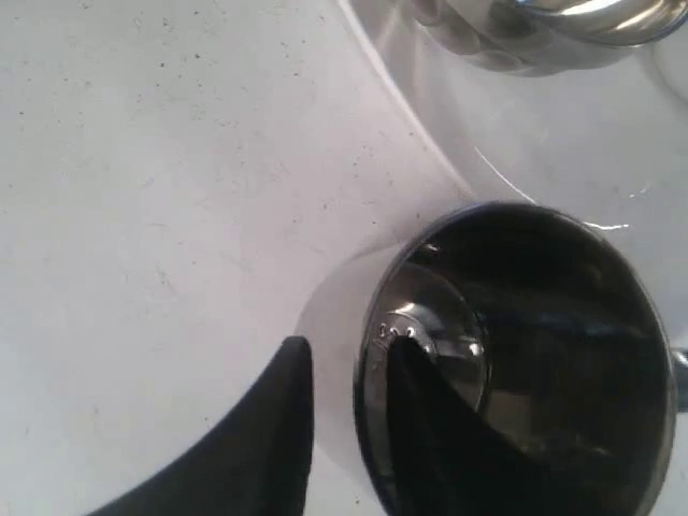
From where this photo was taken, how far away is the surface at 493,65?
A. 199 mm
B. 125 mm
A. 199 mm
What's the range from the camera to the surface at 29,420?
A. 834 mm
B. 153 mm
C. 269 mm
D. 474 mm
B. 153 mm
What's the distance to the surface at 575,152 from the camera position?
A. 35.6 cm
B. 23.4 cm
B. 23.4 cm
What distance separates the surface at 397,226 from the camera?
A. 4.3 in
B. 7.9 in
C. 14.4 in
B. 7.9 in
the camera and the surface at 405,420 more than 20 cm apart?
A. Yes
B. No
B. No
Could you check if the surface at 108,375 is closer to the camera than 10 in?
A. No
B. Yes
B. Yes
